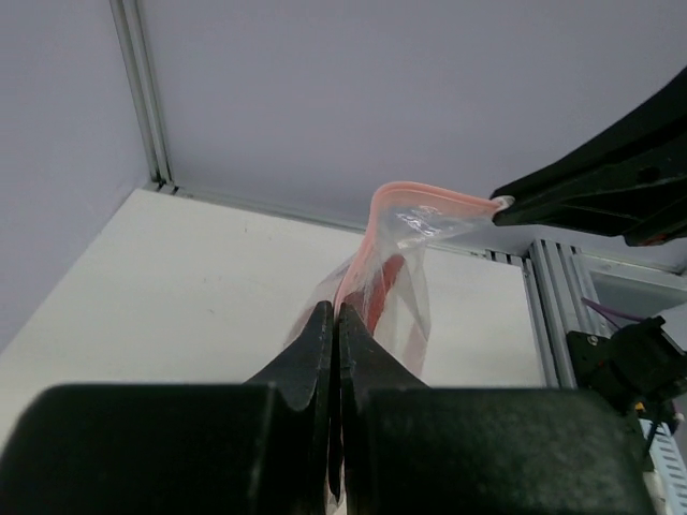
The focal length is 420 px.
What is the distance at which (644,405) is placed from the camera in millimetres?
568

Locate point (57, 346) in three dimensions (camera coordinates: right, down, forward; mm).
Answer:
(-367, 108, 528)

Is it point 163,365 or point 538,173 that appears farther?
point 163,365

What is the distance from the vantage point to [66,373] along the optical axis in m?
0.506

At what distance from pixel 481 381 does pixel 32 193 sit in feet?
2.072

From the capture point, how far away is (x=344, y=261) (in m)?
0.698

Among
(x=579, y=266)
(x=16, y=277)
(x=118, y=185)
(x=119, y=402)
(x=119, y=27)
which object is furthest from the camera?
(x=579, y=266)

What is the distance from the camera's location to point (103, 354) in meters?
0.529

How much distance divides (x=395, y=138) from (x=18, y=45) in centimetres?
50.0

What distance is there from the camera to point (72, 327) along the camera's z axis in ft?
1.797

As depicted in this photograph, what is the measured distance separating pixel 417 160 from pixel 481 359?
1.120ft

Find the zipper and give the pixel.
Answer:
(424,191)

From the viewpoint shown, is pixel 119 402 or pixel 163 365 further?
pixel 163 365

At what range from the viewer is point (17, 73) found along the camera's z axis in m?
0.455

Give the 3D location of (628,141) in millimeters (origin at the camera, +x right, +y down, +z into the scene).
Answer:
(145, -62, 212)

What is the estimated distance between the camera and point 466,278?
0.712 metres

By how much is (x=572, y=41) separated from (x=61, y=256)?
29.95 inches

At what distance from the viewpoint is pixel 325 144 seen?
2.345 ft
